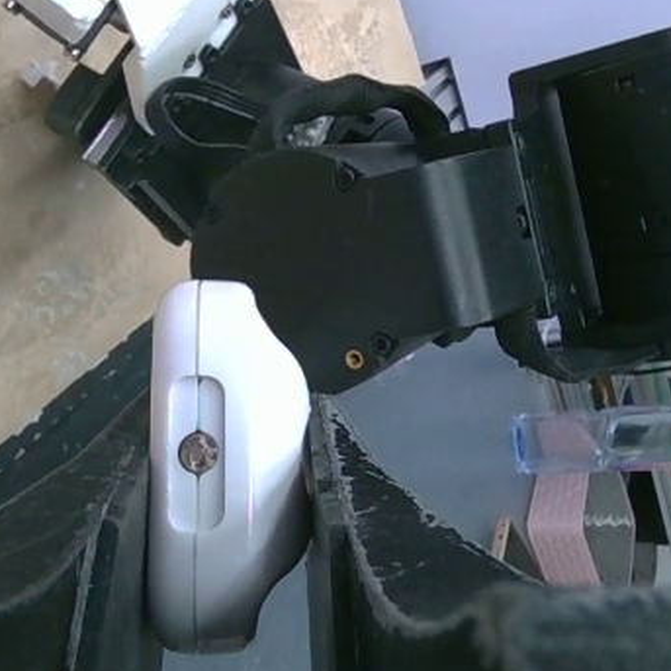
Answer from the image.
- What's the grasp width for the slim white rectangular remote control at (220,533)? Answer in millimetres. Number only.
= 21
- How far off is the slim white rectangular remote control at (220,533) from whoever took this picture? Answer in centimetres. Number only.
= 11.1
